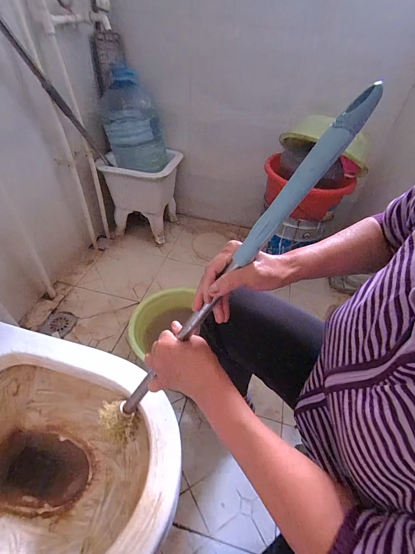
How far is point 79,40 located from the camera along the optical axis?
2.921 ft

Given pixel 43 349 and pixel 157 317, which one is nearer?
pixel 43 349

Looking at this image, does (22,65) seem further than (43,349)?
Yes

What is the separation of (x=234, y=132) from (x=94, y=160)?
2.013 ft

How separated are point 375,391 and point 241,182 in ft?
4.40

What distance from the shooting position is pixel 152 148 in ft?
3.76

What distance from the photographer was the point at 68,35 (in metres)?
0.86

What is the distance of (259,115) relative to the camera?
1.14 metres

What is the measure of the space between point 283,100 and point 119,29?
674 millimetres

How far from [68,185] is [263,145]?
887 millimetres

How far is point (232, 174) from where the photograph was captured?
4.597 feet

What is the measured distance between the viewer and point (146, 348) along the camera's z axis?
34.33 inches

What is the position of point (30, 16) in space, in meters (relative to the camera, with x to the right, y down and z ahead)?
(-0.491, -0.720, 0.750)

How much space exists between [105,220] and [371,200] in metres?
1.15

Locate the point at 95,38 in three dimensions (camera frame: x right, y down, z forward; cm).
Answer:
(-39.3, -83.7, 95.0)

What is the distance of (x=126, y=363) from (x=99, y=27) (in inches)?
44.61

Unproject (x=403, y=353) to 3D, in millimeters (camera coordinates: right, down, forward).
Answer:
(156, 61, 215)

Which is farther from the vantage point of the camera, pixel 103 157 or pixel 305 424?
pixel 103 157

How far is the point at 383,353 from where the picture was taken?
0.26m

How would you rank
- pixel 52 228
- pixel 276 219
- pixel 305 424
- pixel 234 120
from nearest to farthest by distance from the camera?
pixel 276 219
pixel 305 424
pixel 52 228
pixel 234 120

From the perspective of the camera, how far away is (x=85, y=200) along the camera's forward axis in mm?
1142

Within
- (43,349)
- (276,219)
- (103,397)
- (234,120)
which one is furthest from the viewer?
(234,120)

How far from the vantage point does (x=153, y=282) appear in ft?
3.79
